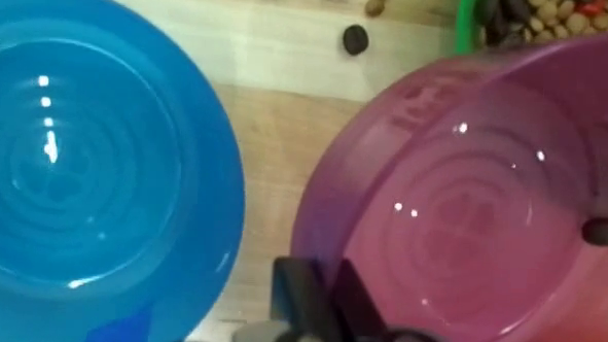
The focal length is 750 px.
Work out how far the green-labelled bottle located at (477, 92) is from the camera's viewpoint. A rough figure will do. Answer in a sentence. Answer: I can't spot any green-labelled bottle.
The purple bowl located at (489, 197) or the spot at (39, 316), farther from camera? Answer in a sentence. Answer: The spot at (39, 316), it's more distant.
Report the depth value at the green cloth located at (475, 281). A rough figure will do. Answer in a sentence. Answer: I can't see the green cloth here.
